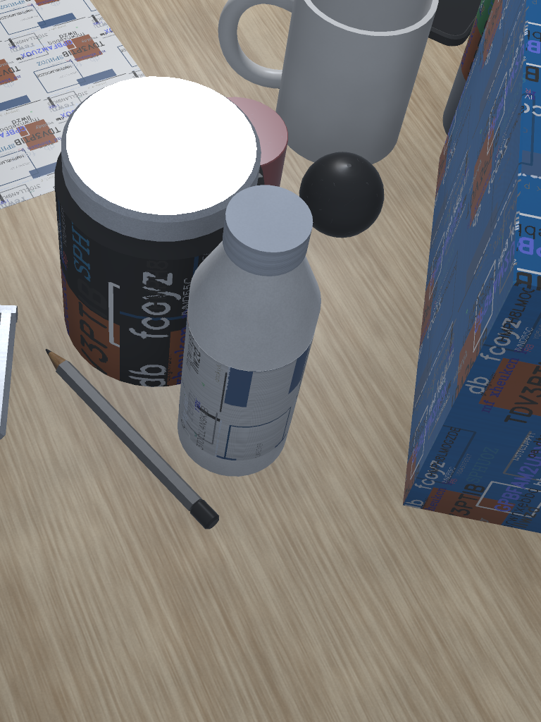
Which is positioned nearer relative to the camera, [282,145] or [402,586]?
[402,586]

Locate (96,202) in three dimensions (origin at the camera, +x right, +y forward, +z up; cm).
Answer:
(-6.4, 39.7, 5.9)

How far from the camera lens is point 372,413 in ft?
1.631

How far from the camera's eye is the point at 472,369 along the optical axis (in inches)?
14.97

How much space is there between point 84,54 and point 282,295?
294 millimetres

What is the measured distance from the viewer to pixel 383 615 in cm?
44.4

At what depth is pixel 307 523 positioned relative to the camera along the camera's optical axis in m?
0.463

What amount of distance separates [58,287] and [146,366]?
76mm

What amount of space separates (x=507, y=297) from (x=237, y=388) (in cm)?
11.5

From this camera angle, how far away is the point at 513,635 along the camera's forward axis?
446mm

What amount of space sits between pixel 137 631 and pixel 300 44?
29.3 centimetres

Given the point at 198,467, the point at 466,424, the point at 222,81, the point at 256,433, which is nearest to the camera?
the point at 466,424

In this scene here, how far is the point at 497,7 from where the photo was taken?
492 mm

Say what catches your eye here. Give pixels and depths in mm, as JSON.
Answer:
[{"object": "jar", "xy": [144, 216], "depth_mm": 394}, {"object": "pencil", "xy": [135, 442], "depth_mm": 466}]

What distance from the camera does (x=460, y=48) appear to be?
2.123 ft

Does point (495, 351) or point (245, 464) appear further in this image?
point (245, 464)

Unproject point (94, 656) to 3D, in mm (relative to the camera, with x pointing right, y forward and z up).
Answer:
(-69, 421, -116)

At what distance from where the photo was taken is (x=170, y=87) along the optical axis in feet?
1.417
